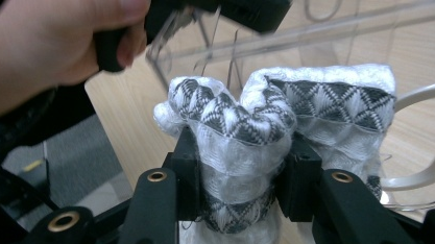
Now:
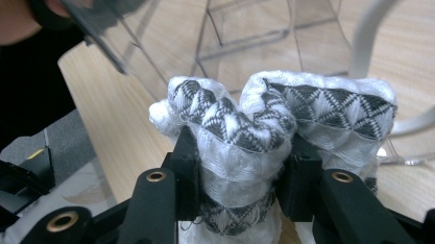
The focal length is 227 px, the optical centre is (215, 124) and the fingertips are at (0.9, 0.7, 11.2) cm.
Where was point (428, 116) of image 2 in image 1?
[425, 173]
